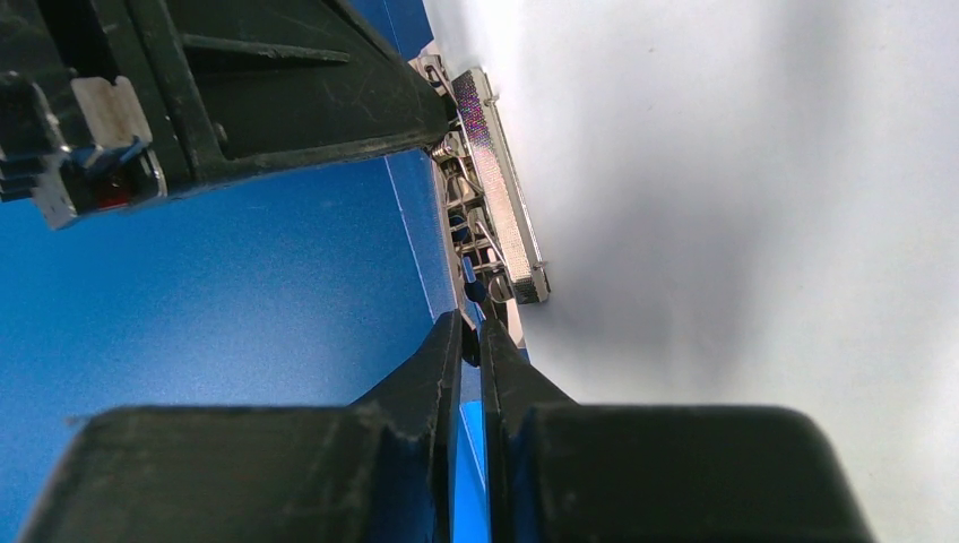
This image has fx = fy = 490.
the metal clip seen at (498,215) left-right offset from the jaws: Right 0.8 cm.
forward reach from the jaw tips to the metal clip seen at (498,215): 1.9 cm.
